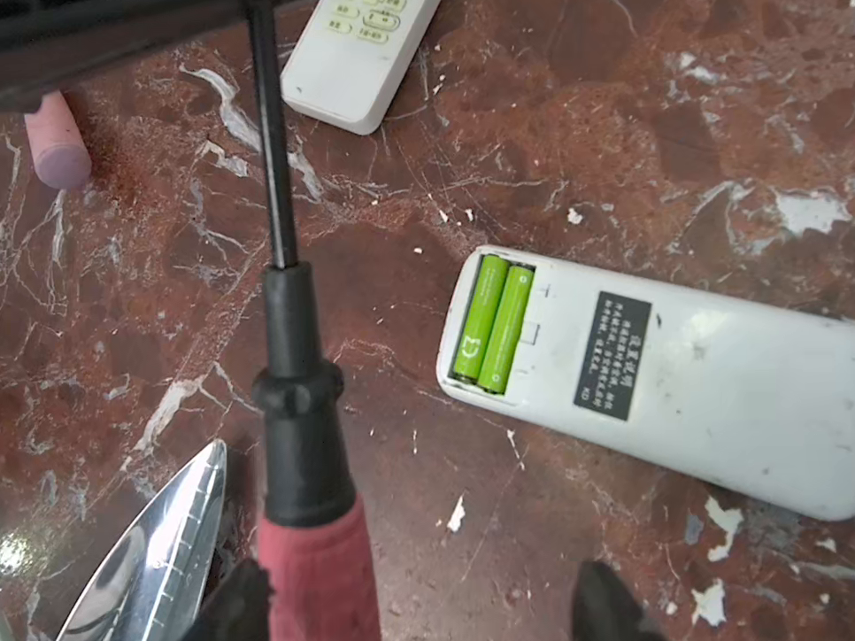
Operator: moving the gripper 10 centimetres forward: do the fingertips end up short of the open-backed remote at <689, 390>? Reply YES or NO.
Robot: NO
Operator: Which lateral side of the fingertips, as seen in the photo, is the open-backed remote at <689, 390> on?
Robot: right
